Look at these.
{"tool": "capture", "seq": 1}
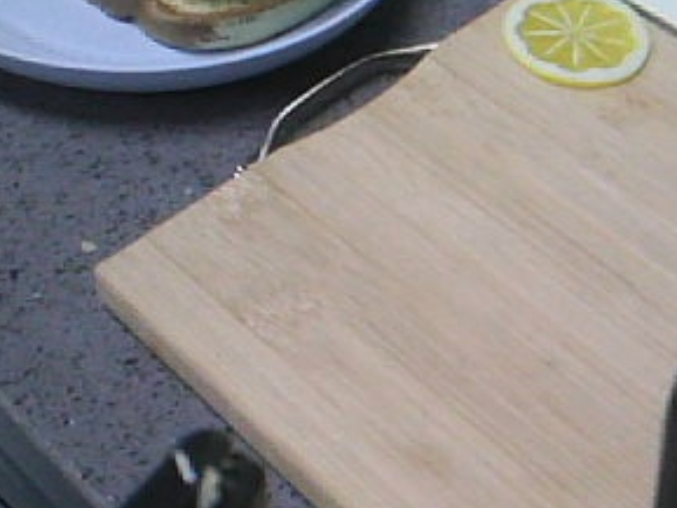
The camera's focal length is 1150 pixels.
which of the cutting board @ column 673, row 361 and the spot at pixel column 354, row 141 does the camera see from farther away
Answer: The spot at pixel column 354, row 141
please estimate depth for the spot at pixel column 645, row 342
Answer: 35.8 cm
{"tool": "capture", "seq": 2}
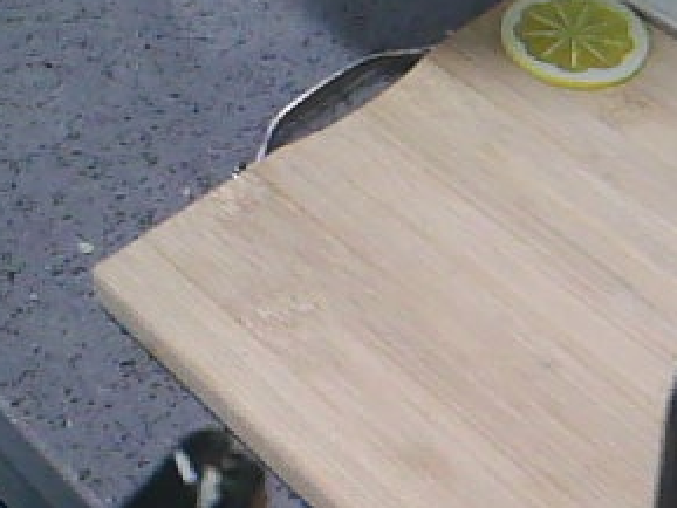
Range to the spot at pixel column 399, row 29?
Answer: 47.4 cm
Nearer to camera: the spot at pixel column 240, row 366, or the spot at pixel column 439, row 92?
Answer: The spot at pixel column 240, row 366
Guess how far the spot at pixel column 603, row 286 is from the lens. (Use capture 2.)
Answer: 37.1 cm
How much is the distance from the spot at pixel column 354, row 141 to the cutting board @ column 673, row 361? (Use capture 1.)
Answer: 13.5 cm
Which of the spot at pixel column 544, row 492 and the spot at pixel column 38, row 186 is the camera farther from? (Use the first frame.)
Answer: The spot at pixel column 38, row 186
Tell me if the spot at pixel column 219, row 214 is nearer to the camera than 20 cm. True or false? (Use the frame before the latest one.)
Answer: False
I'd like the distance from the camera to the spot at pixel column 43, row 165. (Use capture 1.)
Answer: 42.1 cm
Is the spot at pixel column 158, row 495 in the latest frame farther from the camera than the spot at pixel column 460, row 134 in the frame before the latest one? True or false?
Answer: False
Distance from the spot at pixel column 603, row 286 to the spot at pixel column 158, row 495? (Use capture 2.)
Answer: 29.0 cm
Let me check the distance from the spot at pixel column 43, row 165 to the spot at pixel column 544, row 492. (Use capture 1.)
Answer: 21.3 cm
